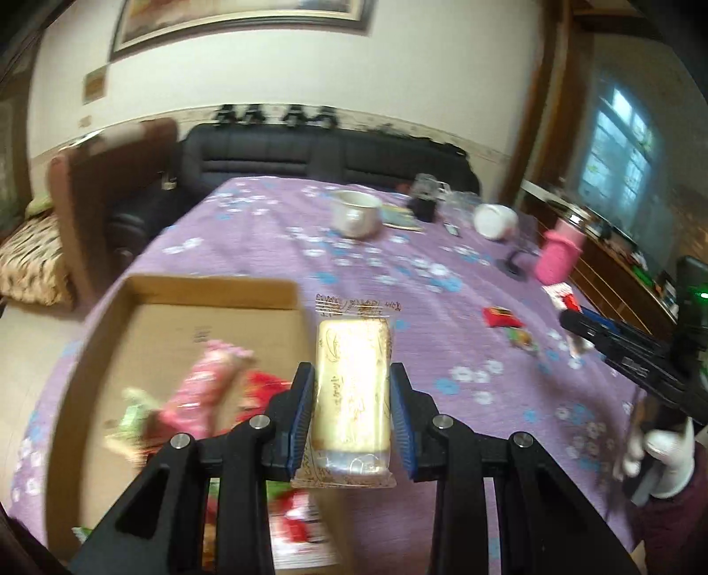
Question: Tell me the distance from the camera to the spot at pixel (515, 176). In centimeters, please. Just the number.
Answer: 137.5

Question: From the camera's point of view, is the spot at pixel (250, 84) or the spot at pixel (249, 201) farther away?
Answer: spot at pixel (250, 84)

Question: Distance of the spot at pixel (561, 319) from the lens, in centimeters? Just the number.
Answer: 19.4

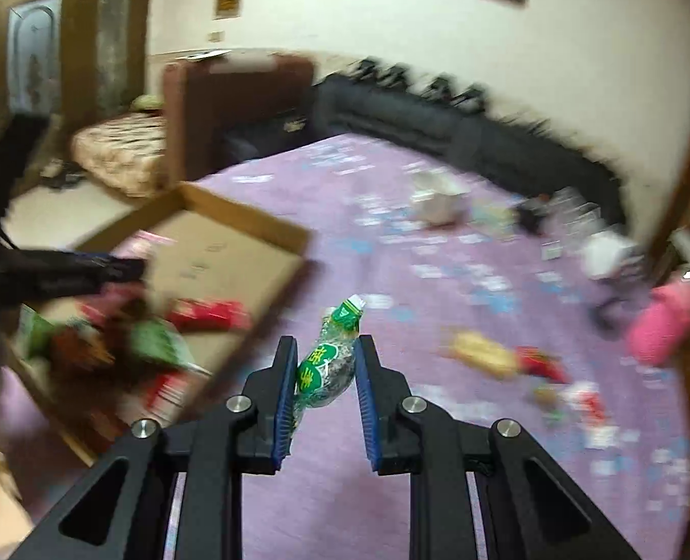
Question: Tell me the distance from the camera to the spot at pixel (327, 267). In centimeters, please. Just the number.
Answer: 34.6

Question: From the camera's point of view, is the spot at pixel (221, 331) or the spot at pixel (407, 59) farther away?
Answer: spot at pixel (407, 59)

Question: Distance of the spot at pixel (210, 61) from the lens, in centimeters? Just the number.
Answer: 99.7

